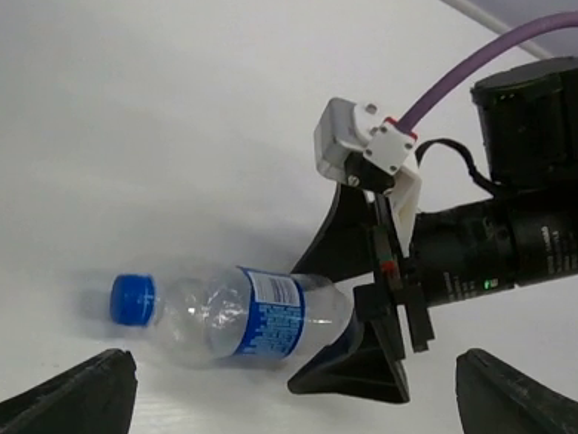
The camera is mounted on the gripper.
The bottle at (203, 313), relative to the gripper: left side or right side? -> left
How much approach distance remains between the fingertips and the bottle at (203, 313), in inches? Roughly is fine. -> roughly 5 inches
